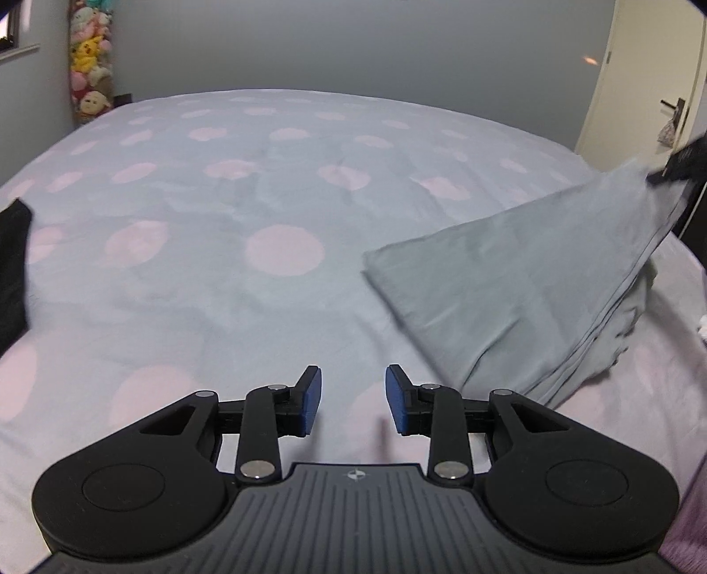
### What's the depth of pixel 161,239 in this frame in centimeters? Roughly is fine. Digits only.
27

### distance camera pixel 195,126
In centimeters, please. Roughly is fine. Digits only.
52

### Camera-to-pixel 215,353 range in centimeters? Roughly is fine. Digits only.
20

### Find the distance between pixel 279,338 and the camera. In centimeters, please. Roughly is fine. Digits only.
22

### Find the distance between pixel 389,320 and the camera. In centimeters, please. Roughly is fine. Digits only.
24

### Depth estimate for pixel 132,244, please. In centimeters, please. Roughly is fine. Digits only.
26

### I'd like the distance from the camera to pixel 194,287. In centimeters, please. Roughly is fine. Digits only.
24

